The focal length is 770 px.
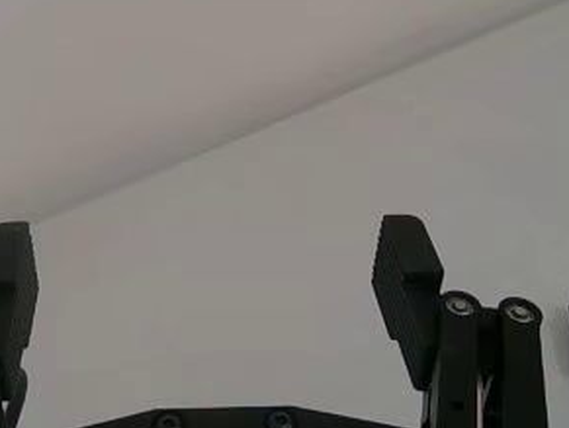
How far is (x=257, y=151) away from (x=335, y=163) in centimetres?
5.6

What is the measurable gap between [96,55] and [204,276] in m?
0.15

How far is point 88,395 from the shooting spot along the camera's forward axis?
13.67 inches

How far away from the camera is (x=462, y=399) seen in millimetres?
140

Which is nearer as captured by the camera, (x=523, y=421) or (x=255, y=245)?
(x=523, y=421)

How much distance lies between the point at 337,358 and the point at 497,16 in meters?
0.35

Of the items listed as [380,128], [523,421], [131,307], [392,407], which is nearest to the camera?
[523,421]

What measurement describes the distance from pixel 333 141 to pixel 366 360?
18.0cm

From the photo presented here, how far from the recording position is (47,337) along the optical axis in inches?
15.05

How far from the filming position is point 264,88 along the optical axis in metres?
0.51

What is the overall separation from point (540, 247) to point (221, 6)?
23.3 cm

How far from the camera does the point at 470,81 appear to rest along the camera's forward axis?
0.52m

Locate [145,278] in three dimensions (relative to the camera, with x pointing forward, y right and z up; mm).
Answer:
(414, -76, -35)

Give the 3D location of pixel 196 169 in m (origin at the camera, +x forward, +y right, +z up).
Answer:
(0.491, -0.057, 0.029)

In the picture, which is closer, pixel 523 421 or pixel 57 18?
pixel 523 421

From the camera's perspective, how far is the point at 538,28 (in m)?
0.57

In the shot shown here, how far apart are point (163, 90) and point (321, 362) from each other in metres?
0.21

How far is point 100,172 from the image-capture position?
46.8 cm

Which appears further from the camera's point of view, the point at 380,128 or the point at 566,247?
the point at 380,128

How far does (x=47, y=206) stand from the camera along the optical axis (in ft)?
1.50

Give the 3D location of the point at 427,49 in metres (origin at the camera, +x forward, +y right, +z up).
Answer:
(0.575, 0.102, 0.120)

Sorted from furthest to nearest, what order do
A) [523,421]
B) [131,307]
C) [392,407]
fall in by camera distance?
[131,307]
[392,407]
[523,421]

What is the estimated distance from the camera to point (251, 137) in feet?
1.67
